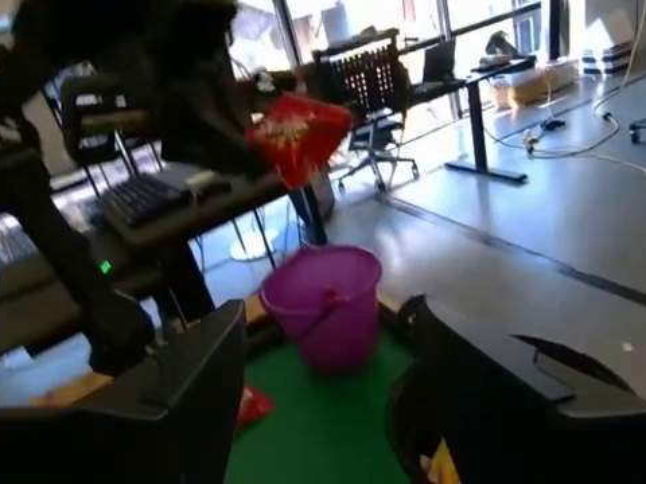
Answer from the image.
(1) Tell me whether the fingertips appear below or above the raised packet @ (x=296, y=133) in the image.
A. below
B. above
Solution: A
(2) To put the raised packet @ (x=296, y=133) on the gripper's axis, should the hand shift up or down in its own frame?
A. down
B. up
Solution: B
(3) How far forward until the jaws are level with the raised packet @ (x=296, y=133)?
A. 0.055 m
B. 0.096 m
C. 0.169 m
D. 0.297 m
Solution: C
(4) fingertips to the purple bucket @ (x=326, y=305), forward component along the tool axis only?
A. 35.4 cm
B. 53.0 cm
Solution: A
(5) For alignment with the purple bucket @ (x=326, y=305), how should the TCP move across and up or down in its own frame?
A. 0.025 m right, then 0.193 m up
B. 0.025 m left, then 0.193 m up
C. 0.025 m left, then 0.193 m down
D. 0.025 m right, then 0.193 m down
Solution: D
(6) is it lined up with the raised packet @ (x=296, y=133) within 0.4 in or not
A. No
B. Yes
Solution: A
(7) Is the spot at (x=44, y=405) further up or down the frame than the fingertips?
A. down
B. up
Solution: A
